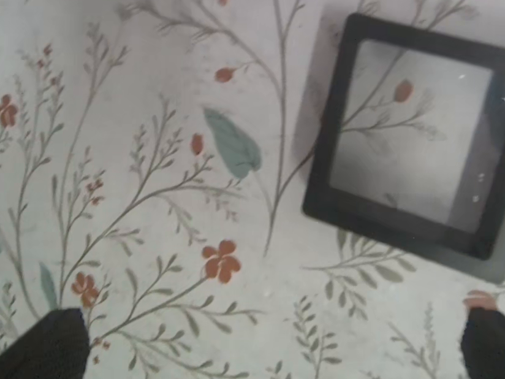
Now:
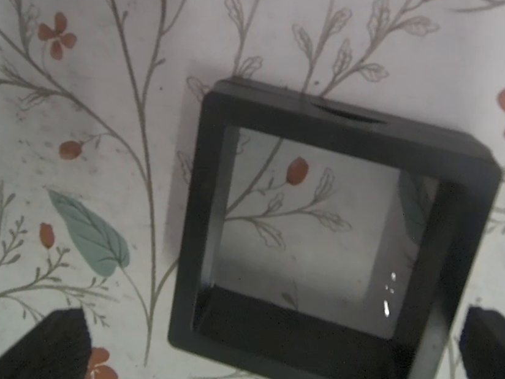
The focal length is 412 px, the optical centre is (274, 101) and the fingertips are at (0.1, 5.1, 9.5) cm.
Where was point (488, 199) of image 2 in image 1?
out of view
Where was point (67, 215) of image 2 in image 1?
[215, 127]
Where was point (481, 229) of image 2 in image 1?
out of view
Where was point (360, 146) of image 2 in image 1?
[465, 52]
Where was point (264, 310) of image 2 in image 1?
[372, 204]
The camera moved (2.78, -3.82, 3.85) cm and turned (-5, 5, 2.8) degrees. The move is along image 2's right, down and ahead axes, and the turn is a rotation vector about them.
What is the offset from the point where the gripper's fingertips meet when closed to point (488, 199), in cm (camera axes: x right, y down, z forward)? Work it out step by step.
In image 1: out of view, so can't triangulate
Depth: about 9.3 cm
Right of the camera = (x - centre x) * depth / focal length = (488 - 274) * 9.3 / 412 = 4.8 cm
Down from the camera = (y - centre y) * depth / focal length = (199 - 101) * 9.3 / 412 = 2.2 cm
Offset = (right, down, depth) - fingertips = (4.8, 2.2, 9.3) - (0.1, 5.1, 9.5) = (4.7, -2.9, -0.2) cm
If I closed now, would that point be between the fingertips? no
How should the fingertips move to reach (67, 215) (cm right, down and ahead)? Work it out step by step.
In image 1: (215, 127)
Lens distortion: small
Corrected for the turn = (215, 127) rotated by (5, -5, -2.8) degrees = (178, 95)
Disparity in y = 95 - 215 = -120 px
Pixels from centre = 95 - 101 = -6 px
Depth = (focal length * move down - pixels from centre * move ahead) / disparity = (412 * (-3.82) - (-6) * 3.85) / (-120) = (-1573.84 - (-23.1)) / (-120) = -1550.74 / (-120) = 12.9 cm
Right of the camera: about -6.5 cm
Down from the camera: about 3.3 cm
Offset = (right, down, depth) - fingertips = (-6.5, 3.3, 12.9) - (0.1, 5.1, 9.5) = (-6.6, -1.8, 3.4) cm
If I closed now, would that point be between the fingertips? no
